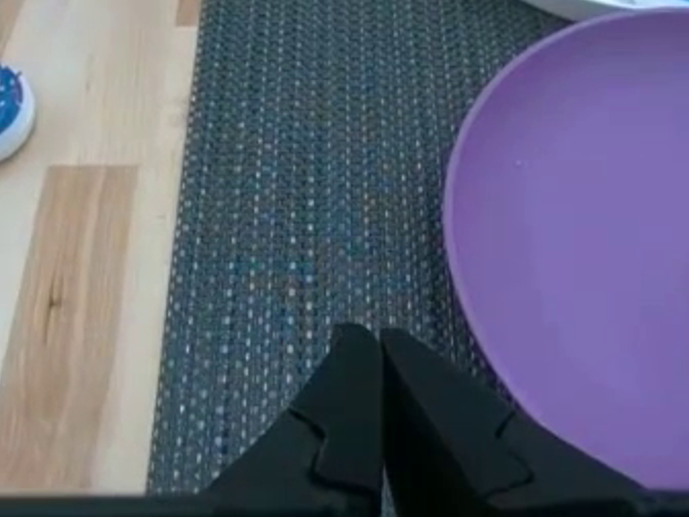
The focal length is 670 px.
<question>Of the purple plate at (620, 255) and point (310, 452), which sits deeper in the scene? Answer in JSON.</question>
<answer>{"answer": "purple plate at (620, 255)"}</answer>
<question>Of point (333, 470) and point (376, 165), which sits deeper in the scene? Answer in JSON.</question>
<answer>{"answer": "point (376, 165)"}</answer>
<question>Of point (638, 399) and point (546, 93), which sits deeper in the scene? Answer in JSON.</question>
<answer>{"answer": "point (546, 93)"}</answer>
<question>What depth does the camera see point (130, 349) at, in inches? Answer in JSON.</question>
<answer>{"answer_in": 9.2}</answer>
